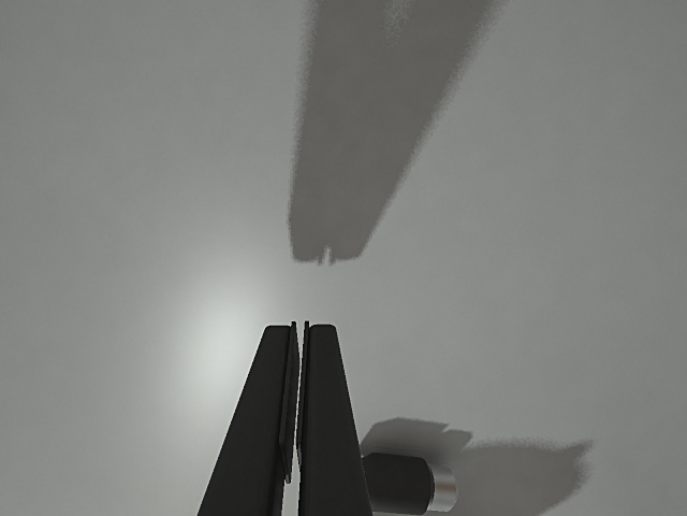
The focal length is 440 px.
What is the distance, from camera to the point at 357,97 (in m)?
0.086

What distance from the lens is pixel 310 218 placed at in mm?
104

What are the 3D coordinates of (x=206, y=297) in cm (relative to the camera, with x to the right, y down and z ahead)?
(-3.7, 1.1, 12.0)

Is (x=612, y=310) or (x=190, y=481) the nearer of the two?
(x=612, y=310)

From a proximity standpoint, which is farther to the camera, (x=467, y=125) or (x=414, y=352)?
(x=414, y=352)

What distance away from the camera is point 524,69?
8.4 cm

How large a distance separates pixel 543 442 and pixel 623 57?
150mm

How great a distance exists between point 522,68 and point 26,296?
0.130 metres

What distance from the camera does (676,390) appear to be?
0.159 m

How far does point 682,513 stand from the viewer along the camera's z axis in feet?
0.773

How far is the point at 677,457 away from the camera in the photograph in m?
0.193

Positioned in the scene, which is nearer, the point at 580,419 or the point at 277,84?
the point at 277,84

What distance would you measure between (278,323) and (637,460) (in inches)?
6.89

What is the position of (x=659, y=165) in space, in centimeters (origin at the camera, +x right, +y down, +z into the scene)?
(7.0, -2.1, 9.9)

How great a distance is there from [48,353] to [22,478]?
0.091m

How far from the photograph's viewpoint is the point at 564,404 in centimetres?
16.2

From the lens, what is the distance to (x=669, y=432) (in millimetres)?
178
